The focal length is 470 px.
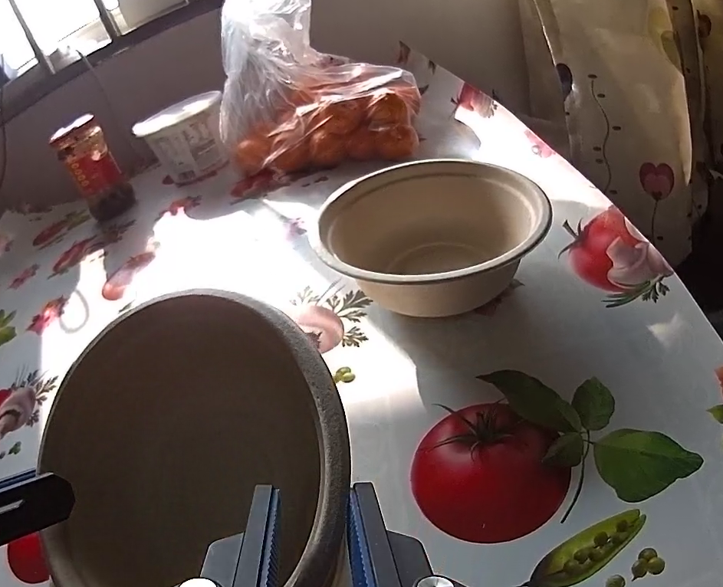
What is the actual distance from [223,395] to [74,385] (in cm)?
6.3

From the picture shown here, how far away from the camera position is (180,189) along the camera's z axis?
54.7 centimetres

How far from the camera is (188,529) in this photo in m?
0.160

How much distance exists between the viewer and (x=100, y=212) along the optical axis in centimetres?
54.5

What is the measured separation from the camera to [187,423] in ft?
0.578

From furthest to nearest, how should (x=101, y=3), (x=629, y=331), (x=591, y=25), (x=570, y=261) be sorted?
(x=101, y=3) → (x=591, y=25) → (x=570, y=261) → (x=629, y=331)

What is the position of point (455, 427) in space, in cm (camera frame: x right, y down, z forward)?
(4.4, 6.0, 20.5)

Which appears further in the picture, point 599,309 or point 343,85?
point 343,85

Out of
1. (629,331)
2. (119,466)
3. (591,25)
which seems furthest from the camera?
(591,25)

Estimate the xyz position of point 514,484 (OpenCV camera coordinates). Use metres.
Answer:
(0.065, 0.076, 0.176)

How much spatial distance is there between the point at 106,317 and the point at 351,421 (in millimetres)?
255

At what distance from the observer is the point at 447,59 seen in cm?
67.9

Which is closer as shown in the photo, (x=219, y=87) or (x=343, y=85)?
(x=343, y=85)

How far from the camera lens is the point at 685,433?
0.558 feet

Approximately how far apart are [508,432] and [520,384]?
0.093ft

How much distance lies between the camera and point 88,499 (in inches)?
6.01

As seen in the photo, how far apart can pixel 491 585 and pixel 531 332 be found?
132 mm

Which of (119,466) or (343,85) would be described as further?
(343,85)

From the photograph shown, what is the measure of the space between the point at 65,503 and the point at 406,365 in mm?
173

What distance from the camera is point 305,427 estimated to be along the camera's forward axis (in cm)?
15.2

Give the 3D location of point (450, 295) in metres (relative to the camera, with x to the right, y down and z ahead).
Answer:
(0.042, 0.000, 0.221)

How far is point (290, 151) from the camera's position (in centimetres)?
45.8

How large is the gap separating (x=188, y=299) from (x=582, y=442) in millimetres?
173
